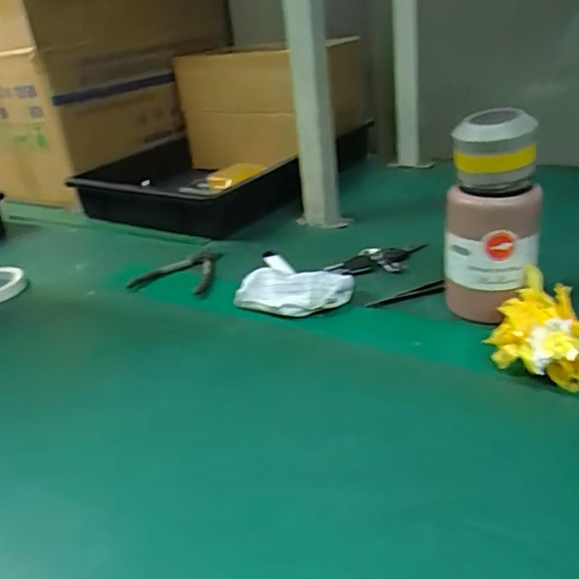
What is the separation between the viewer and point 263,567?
14.18 inches

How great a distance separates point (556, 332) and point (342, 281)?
0.818 ft

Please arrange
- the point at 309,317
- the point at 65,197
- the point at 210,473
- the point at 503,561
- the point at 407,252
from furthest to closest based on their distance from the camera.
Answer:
1. the point at 65,197
2. the point at 407,252
3. the point at 309,317
4. the point at 210,473
5. the point at 503,561

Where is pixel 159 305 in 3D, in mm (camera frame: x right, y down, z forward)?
(-158, 19, 678)

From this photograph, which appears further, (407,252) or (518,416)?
(407,252)

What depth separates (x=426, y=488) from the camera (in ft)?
1.29

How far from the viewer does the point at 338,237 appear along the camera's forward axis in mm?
849

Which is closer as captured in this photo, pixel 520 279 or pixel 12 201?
pixel 520 279

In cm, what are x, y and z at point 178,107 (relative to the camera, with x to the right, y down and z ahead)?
(-22.4, -36.7, 112.3)

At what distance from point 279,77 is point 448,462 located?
819mm

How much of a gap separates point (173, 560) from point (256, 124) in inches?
35.25

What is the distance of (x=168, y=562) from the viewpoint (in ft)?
1.21

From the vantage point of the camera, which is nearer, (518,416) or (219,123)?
(518,416)

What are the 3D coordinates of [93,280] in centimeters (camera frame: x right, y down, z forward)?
(-27.4, -1.2, 77.8)

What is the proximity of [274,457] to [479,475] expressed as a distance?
0.16 meters

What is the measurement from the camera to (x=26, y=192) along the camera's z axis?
3.531 feet

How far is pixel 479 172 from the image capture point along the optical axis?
53.5 centimetres

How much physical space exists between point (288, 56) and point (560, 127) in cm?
105.2

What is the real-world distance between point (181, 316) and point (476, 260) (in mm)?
333

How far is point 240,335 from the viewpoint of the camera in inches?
23.82

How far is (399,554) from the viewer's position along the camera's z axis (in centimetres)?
35.8

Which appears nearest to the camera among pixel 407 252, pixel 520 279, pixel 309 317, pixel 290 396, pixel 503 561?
pixel 503 561

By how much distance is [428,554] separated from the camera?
0.35 meters
